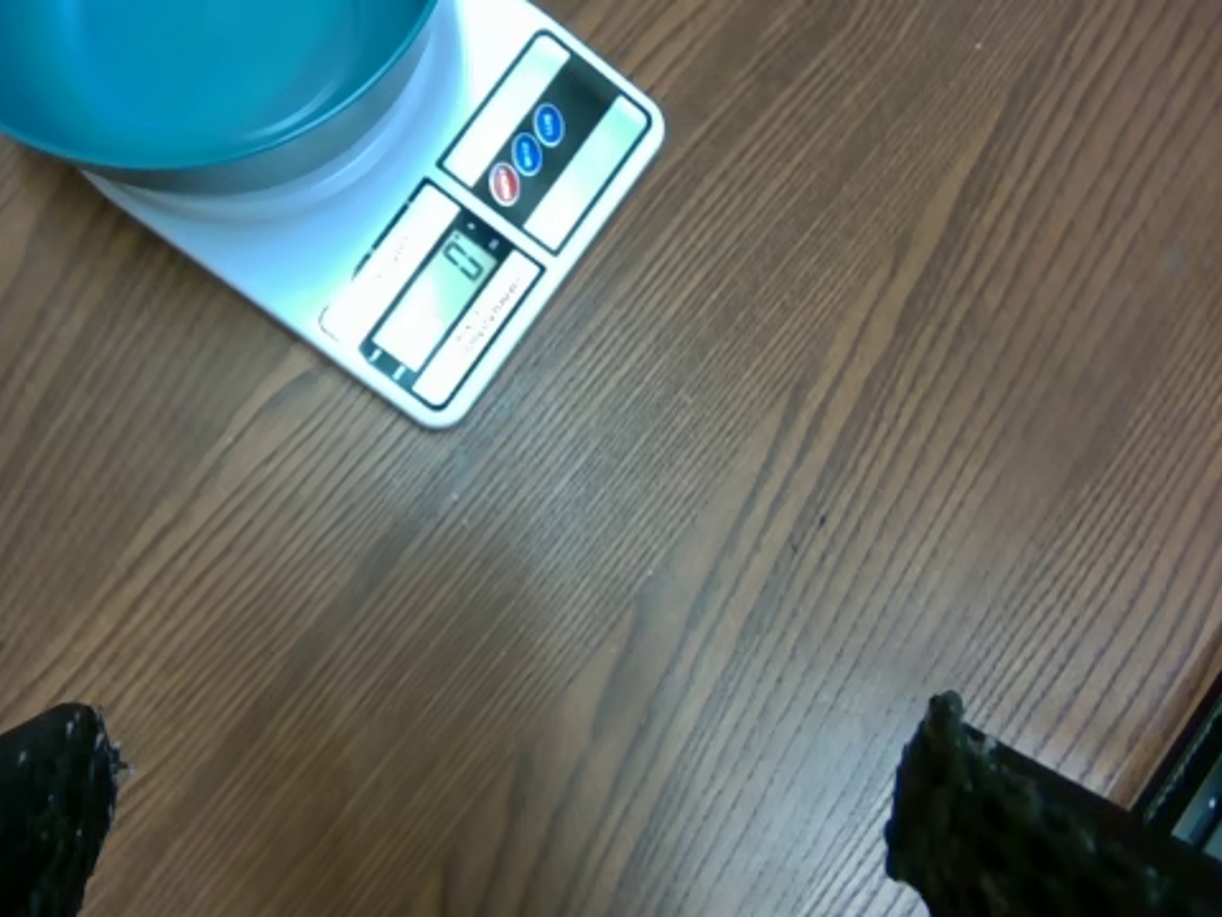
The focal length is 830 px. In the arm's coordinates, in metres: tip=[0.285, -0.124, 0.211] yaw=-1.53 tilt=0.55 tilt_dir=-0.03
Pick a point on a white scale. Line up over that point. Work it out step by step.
White scale: pixel (408, 250)
Spot straight below the gripper: (491, 604)
Offset right in the image ~ -0.032 m
Offset up in the image ~ 0.127 m
Image right, in the arm's axes = (cos(yaw), sin(yaw)) = (cos(-1.53), sin(-1.53)) = (0.041, -0.999)
Image up, in the arm's axes = (-sin(yaw), cos(yaw)) = (0.999, 0.041)
Move = offset right * image right + offset up * image up = -0.032 * (0.041, -0.999) + 0.127 * (0.999, 0.041) = (0.126, 0.037) m
Goal = tip + move = (0.285, -0.124) + (0.126, 0.037) = (0.411, -0.087) m
Distance to move = sqrt(0.126**2 + 0.037**2) = 0.131 m
Already lined up (within 0.02 m)? 0.131 >= 0.02, so no
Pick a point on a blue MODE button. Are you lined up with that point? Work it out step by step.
Blue MODE button: pixel (551, 123)
Spot straight below the gripper: (491, 604)
Offset right in the image ~ 0.020 m
Offset up in the image ~ 0.179 m
Image right, in the arm's axes = (cos(yaw), sin(yaw)) = (cos(-1.53), sin(-1.53)) = (0.041, -0.999)
Image up, in the arm's axes = (-sin(yaw), cos(yaw)) = (0.999, 0.041)
Move = offset right * image right + offset up * image up = 0.020 * (0.041, -0.999) + 0.179 * (0.999, 0.041) = (0.180, -0.013) m
Goal = tip + move = (0.285, -0.124) + (0.180, -0.013) = (0.465, -0.137) m
Distance to move = sqrt(0.180**2 + (-0.013)**2) = 0.180 m
Lined up (within 0.02 m)? 0.180 >= 0.02, so no
